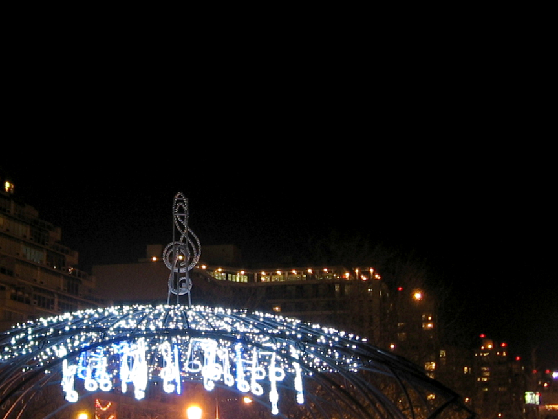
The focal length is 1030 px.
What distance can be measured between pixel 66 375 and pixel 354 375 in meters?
5.83

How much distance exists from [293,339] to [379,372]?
9.35 ft

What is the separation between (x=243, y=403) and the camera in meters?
36.6

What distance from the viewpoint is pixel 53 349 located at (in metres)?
20.4

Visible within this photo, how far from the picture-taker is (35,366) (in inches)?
861

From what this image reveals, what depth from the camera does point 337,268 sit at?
4415 centimetres

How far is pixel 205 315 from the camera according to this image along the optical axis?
20.4 m

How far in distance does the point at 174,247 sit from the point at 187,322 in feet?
10.0

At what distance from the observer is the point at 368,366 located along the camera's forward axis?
69.3 ft

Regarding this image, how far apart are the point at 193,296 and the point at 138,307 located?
2003 inches

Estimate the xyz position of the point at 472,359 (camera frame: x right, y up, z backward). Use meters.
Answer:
(8.41, -6.58, -45.62)

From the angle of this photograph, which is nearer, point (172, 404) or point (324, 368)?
point (324, 368)

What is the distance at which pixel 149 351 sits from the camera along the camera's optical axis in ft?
73.3

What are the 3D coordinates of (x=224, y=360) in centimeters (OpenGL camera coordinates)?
(-104, -287, -1943)

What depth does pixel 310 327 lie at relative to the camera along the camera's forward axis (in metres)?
21.2

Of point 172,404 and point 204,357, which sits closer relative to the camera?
point 204,357

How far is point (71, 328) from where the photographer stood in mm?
19244

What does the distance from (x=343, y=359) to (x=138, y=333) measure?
15.4ft

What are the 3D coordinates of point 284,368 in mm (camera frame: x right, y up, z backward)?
(126, -3342, -21605)

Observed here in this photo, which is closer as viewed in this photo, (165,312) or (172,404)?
(165,312)

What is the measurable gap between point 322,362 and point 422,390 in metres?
2.14
